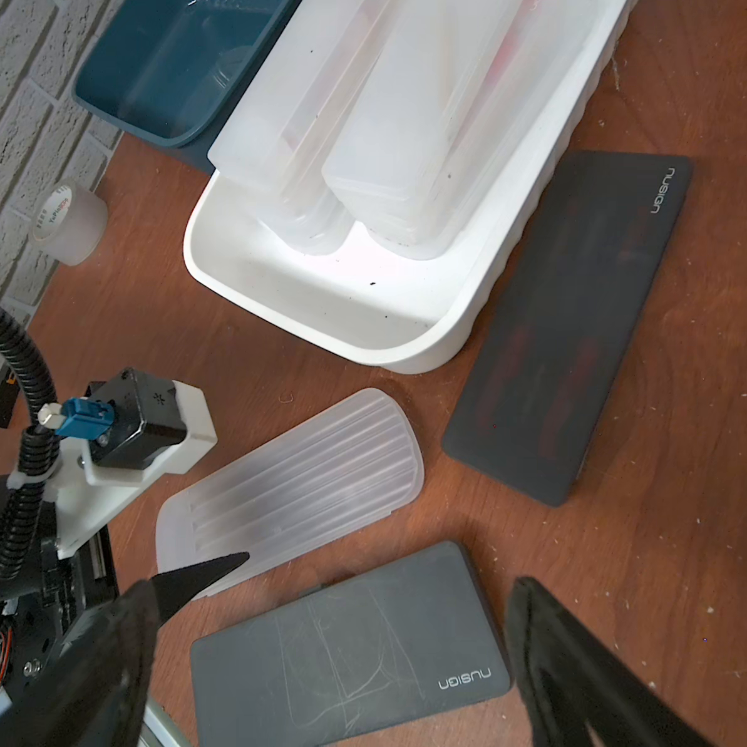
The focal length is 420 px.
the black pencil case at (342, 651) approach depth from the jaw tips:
80 mm
